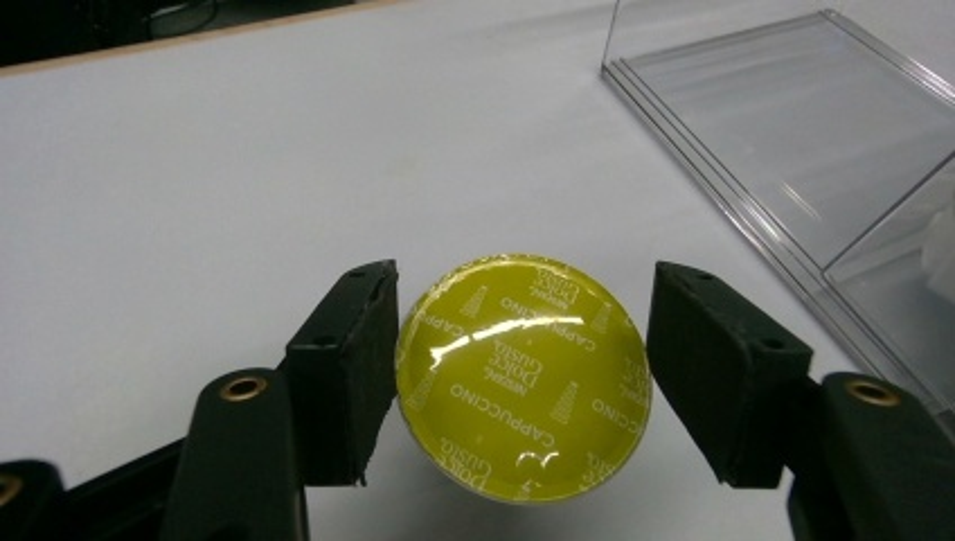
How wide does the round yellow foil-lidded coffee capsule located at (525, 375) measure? 4.8 cm
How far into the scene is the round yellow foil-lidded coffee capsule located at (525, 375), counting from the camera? 9.1 cm
